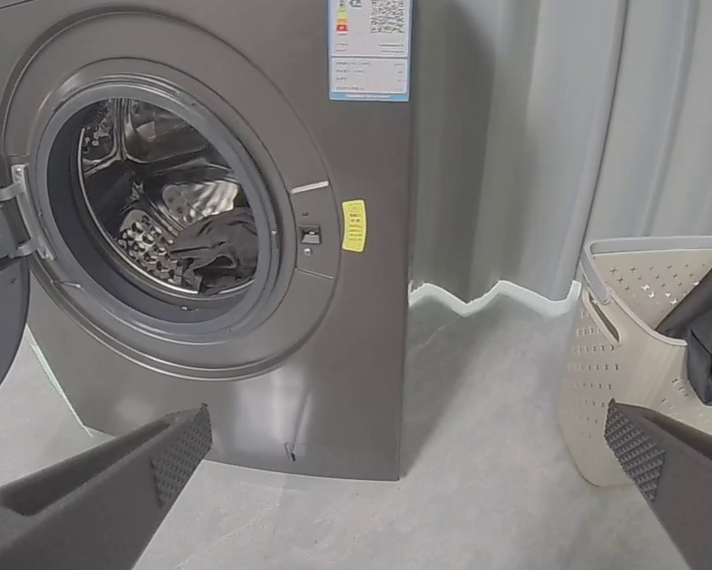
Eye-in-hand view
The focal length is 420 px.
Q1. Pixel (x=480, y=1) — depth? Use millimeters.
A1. About 674 mm.

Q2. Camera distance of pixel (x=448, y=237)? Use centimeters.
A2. Its depth is about 100.3 cm.

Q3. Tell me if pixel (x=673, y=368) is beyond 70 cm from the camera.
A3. no

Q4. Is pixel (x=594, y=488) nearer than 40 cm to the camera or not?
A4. no

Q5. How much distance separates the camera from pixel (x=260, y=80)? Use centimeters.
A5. About 34.1 cm.

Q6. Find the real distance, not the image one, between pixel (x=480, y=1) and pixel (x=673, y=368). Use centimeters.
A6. Around 72.3 cm, point to point.

